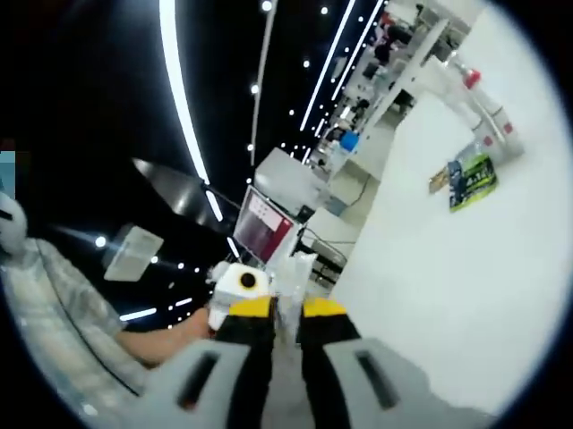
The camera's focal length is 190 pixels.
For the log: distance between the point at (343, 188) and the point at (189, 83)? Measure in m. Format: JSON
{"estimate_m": 3.294}
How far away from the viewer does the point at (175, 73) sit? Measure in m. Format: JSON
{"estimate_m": 1.121}
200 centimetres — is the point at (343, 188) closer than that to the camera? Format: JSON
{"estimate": false}
